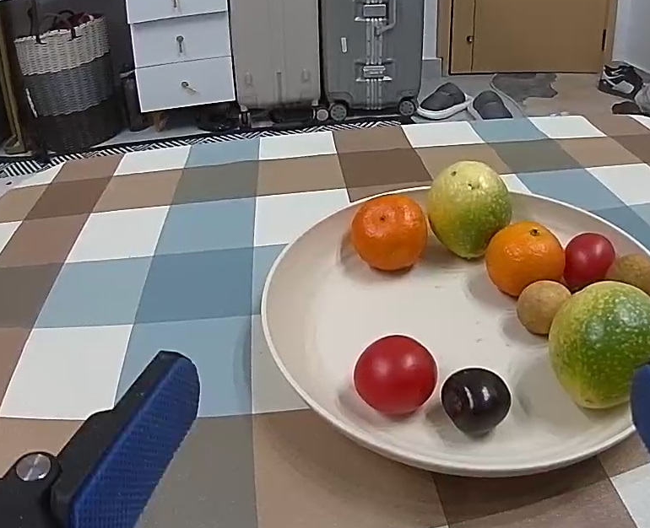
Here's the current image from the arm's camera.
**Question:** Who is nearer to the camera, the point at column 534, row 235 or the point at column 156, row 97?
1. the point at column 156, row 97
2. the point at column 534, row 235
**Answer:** 2

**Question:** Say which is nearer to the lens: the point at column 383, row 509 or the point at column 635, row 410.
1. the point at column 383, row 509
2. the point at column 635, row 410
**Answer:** 2

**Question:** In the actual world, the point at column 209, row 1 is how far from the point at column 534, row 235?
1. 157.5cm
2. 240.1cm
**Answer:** 1

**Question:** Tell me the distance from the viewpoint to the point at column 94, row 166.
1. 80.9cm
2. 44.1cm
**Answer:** 2

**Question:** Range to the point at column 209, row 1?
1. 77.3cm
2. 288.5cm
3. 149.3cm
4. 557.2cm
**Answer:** 3

